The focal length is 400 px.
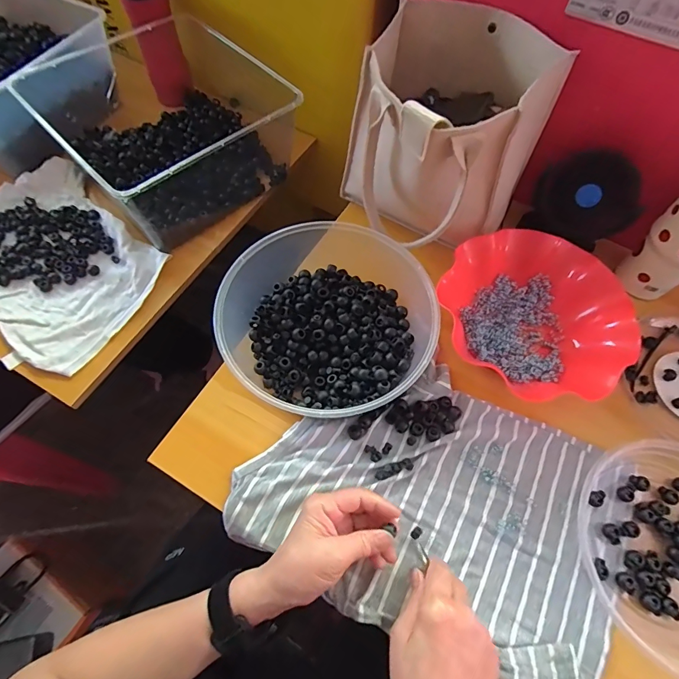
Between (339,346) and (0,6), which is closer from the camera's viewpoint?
(339,346)

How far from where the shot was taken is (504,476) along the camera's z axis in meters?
0.440

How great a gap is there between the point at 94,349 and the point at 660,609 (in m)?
0.700

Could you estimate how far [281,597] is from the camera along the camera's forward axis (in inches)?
13.30

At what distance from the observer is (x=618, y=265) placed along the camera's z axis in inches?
22.32

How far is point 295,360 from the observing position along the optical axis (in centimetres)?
47.6

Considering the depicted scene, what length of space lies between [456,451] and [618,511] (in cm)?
17.7

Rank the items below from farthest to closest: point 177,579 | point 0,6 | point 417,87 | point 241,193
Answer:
point 0,6
point 241,193
point 417,87
point 177,579

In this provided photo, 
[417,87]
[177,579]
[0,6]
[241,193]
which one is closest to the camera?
[177,579]

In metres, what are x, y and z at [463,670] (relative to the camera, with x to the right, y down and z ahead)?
(0.092, 0.244, 0.296)

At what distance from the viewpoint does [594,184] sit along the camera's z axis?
499mm

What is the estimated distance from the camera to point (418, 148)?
0.412 m

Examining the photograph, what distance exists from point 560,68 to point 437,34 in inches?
6.27

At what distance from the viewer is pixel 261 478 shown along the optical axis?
1.401 ft

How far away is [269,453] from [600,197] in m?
0.511

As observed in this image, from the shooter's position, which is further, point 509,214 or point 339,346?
point 509,214

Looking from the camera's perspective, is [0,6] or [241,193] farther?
[0,6]

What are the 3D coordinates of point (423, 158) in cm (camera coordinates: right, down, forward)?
(8.8, -18.8, 41.6)

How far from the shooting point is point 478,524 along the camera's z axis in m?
0.417

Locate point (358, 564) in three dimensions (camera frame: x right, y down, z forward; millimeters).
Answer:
(19, 222, 395)

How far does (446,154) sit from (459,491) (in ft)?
1.165

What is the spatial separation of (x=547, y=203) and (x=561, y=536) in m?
0.419

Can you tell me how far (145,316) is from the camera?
0.562 meters
